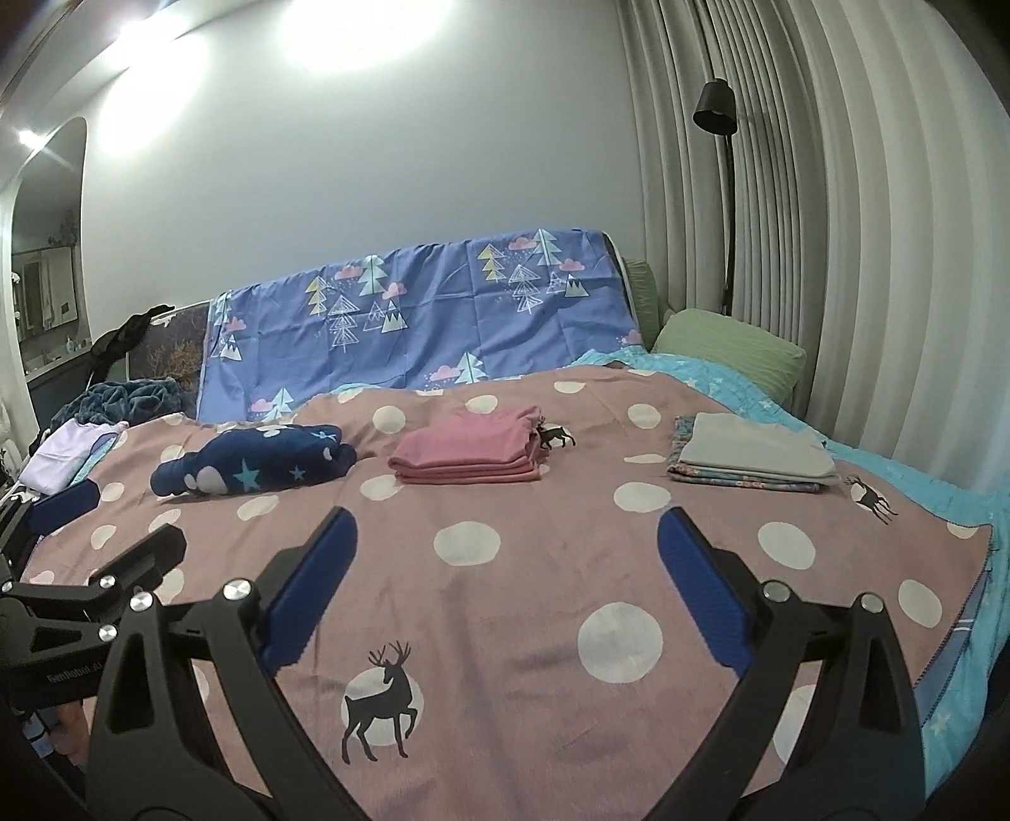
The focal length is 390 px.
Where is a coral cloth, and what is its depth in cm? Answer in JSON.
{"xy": [468, 448], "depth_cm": 57.0}
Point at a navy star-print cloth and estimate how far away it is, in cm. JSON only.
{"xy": [271, 457], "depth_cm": 53.2}
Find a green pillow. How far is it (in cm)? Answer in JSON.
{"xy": [769, 360], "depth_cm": 77.9}
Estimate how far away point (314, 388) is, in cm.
109.6
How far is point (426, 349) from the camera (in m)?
1.166
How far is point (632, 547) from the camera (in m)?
0.339
